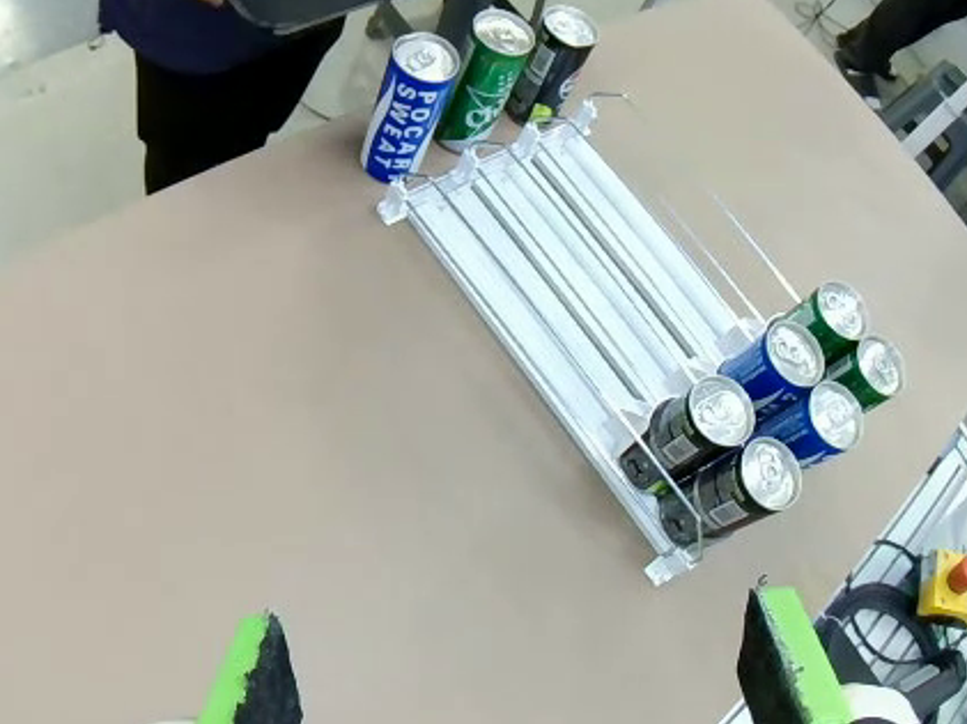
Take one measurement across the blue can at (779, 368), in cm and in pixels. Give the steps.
Real size ≈ 4.9 cm
Endpoints: (756, 340), (801, 393)
Apparent size = √((801 - 756)² + (393 - 340)²) = 70 px
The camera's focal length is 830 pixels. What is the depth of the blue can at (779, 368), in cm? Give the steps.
Depth = focal length · real size / apparent size = 830 · 4.9 / 70 = 58.1 cm
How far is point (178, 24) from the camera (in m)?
0.832
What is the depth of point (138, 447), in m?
0.546
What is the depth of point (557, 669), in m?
0.570
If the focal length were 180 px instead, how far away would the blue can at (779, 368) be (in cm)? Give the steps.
Depth = focal length · real size / apparent size = 180 · 4.9 / 70 = 12.6 cm
